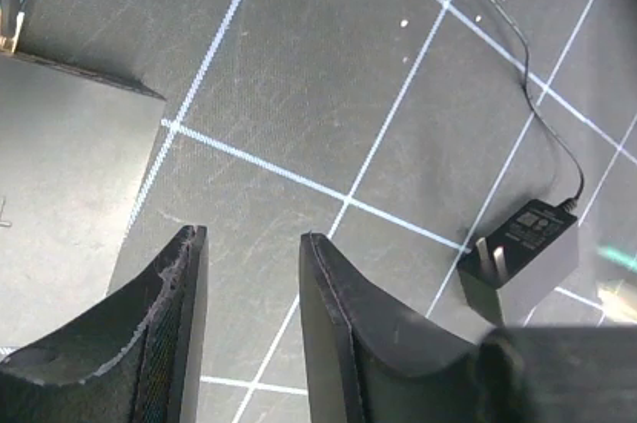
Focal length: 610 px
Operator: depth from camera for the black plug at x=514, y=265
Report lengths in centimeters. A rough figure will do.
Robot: 35
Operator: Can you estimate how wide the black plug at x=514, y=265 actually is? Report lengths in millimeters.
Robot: 51
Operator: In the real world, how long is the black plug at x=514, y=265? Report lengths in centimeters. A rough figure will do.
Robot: 9
